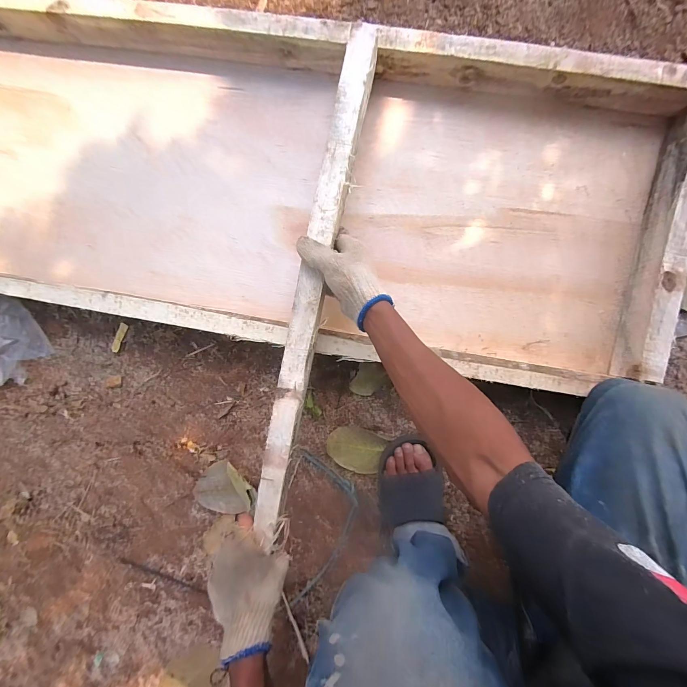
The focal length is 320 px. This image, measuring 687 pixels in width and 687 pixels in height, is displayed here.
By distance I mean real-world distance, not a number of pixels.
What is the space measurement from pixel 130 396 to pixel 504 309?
27.22 inches

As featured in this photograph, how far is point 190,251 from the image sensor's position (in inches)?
22.64

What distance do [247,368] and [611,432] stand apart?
547 millimetres

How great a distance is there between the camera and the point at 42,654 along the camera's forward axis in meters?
0.625

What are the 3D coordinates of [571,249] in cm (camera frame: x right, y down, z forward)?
(37.7, -15.5, 53.6)

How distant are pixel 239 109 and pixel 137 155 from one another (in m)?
0.196

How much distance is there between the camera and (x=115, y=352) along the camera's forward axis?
60.7 centimetres

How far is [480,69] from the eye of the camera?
0.485 meters

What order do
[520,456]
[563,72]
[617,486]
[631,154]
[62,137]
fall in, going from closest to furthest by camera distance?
[520,456]
[617,486]
[563,72]
[631,154]
[62,137]

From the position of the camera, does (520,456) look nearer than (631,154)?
Yes

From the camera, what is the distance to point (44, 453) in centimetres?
62.2

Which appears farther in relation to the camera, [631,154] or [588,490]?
[631,154]

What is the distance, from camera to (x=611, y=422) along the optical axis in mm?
402

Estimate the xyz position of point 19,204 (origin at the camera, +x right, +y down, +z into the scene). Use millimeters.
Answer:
(-572, -245, 572)

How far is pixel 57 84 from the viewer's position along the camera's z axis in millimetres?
571

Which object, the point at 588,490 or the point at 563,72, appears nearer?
the point at 588,490

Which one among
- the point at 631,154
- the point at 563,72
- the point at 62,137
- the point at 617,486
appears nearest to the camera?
the point at 617,486

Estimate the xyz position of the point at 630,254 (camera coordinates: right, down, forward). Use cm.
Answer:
(46.3, -14.4, 52.3)

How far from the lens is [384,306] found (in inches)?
15.26

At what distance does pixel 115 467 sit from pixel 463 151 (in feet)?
2.768

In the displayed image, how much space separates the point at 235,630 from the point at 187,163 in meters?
0.684

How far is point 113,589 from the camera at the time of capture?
1.997 feet

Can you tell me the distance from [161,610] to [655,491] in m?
0.807
